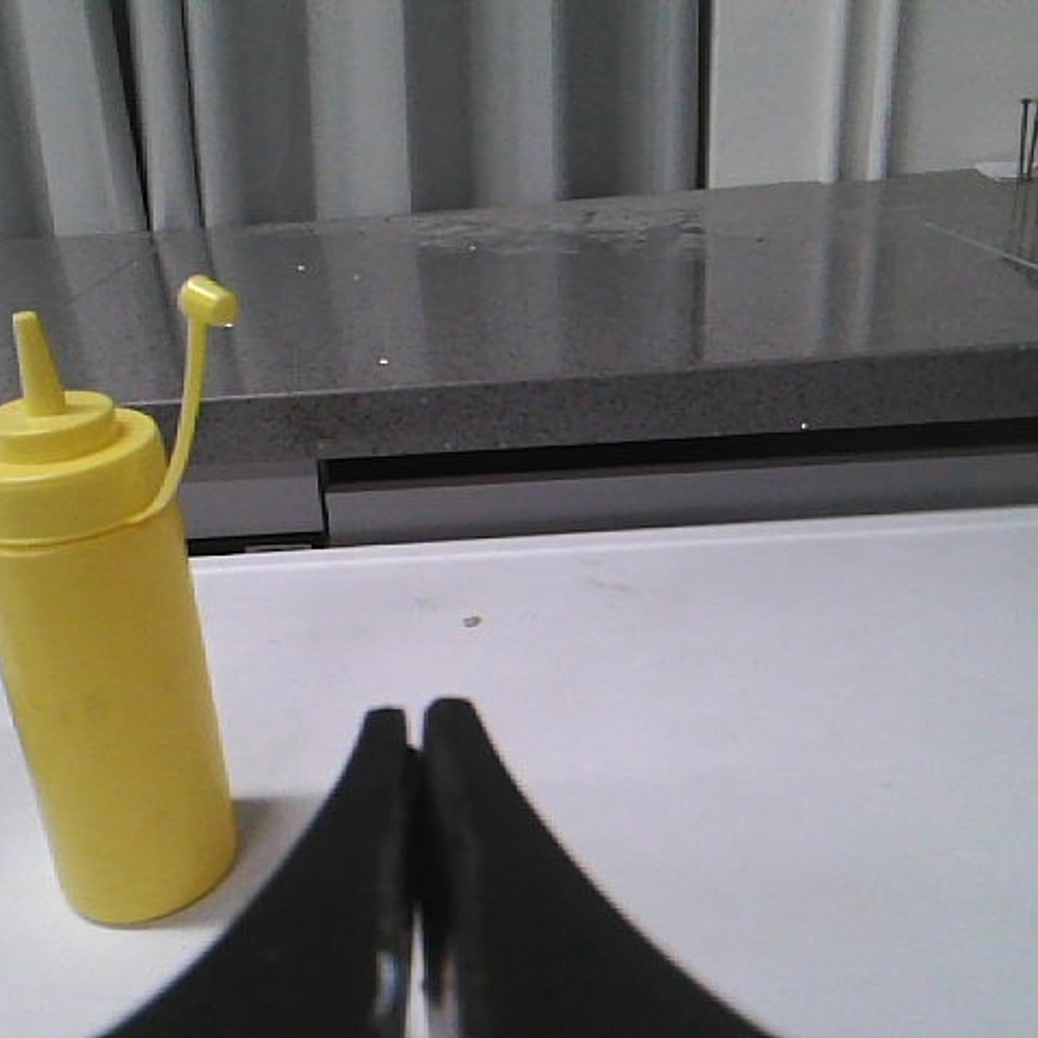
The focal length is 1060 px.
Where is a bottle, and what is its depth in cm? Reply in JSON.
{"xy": [70, 520], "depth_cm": 30.0}
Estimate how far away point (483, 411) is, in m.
0.574
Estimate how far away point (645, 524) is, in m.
0.617
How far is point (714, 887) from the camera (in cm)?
35.6
